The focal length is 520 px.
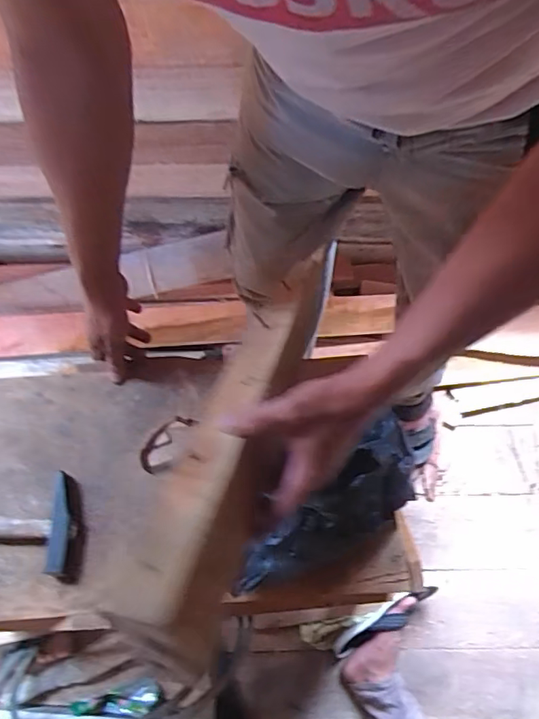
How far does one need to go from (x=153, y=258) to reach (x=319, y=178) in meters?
0.594

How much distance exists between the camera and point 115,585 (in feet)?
1.788

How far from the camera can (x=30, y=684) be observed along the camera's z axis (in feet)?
3.076

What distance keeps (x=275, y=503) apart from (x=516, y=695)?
1059mm

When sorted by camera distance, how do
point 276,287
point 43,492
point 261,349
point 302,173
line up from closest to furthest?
point 261,349, point 43,492, point 302,173, point 276,287

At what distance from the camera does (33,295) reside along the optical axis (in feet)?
3.906

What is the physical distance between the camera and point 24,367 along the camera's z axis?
116.6 cm

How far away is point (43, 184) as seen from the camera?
3.706ft

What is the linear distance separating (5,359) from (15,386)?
580mm

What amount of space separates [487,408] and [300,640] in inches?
29.03

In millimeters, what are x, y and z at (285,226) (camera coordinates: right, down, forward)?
(19, -159, 723)

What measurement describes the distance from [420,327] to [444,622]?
3.242ft

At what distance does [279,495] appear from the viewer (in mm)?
401

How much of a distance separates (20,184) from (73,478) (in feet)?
2.472

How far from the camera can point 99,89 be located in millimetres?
442

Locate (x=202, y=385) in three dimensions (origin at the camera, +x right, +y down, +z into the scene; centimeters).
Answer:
(-8.7, 4.3, 67.1)

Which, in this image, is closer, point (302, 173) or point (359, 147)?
point (359, 147)

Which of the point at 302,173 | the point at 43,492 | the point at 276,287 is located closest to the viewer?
the point at 43,492

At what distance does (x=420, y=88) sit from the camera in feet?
1.201

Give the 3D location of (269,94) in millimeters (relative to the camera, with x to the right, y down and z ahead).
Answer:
(-1, -259, 598)

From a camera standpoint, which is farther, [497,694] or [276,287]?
[497,694]

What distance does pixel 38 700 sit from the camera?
3.160 feet

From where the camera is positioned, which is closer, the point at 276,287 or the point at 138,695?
the point at 276,287
